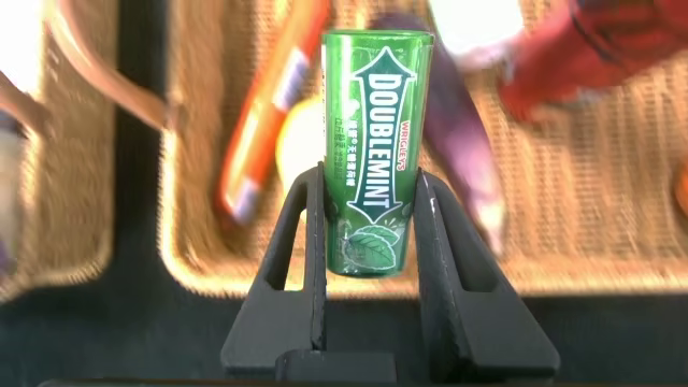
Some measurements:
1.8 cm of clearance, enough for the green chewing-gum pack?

no

